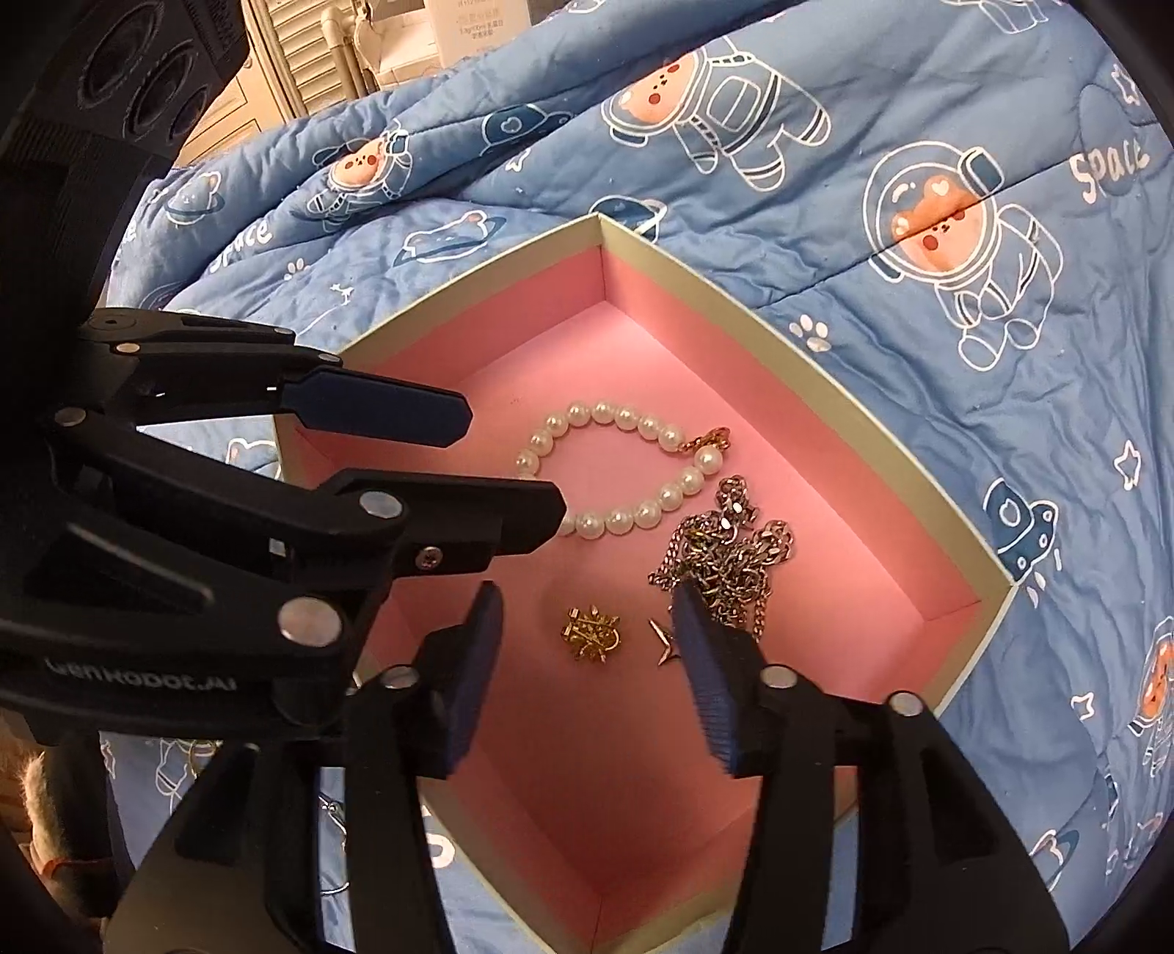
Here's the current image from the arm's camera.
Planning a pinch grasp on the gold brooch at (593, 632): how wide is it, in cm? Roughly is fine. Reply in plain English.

I'd put it at 2cm.

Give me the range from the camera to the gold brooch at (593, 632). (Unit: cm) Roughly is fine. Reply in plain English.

I'd estimate 13cm.

